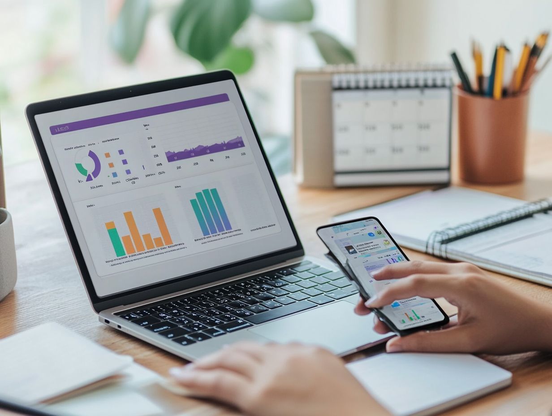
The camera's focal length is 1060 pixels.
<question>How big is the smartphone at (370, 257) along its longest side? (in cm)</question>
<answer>close to 13.0 centimetres</answer>
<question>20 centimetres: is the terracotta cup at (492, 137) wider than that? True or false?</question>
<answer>False.</answer>
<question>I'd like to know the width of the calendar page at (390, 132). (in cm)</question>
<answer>Around 15.3 centimetres across.</answer>
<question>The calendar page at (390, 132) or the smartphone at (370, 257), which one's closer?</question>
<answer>The smartphone, I think.</answer>
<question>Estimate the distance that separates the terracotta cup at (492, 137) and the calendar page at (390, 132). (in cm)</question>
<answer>They're about 13.1 centimetres apart.</answer>
